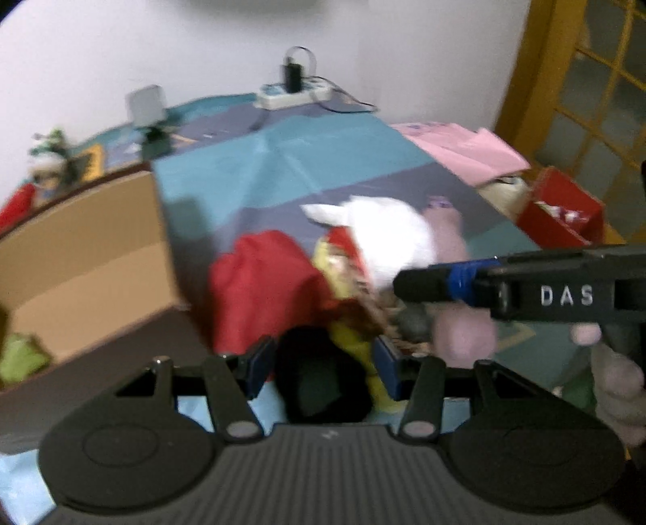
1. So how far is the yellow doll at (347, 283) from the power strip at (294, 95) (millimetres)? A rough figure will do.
Approximately 509mm.
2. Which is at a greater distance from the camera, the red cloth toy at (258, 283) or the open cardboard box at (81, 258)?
The open cardboard box.
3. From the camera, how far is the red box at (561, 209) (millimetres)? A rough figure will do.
Approximately 489mm.
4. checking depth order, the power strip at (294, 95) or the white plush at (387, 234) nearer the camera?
The white plush.
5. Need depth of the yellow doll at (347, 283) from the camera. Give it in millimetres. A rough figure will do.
Approximately 242mm.
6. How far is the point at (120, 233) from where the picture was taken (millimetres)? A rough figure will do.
Approximately 284mm.
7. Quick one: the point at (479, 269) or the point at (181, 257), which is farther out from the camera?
The point at (181, 257).
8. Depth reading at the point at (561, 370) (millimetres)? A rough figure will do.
Approximately 238mm.
